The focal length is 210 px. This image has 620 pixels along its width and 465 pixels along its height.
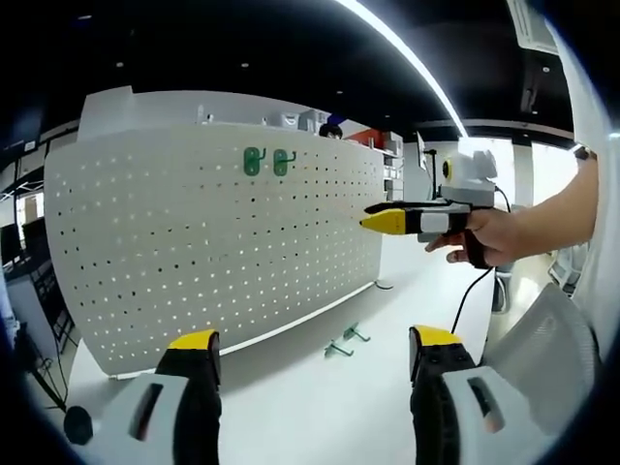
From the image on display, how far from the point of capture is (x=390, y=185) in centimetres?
415.4

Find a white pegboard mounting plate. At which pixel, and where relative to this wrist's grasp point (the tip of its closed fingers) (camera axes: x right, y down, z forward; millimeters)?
(203, 243), offset (-150, -41, 135)

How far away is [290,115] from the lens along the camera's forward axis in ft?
7.916

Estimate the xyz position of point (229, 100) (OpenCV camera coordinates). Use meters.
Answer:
(-1.175, -1.919, 2.240)

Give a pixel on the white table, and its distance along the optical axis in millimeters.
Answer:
[310,407], 207 millimeters

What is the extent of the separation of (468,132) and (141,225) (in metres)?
6.039

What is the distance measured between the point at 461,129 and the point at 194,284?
530.7cm

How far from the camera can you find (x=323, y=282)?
432mm

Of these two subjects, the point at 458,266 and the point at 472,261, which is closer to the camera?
the point at 472,261

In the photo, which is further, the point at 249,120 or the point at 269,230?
the point at 249,120

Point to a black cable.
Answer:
[467,292]

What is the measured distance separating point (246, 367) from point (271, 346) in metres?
0.069

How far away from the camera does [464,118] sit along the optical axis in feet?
10.279

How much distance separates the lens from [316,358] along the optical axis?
0.305 metres

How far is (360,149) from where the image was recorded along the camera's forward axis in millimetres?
442

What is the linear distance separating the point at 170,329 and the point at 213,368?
24.9 centimetres

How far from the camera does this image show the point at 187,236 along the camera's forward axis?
9.55 inches

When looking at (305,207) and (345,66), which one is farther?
(345,66)

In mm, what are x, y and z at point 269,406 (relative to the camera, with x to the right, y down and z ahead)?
(-59, 232, 205)

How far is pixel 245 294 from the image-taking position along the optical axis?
315mm
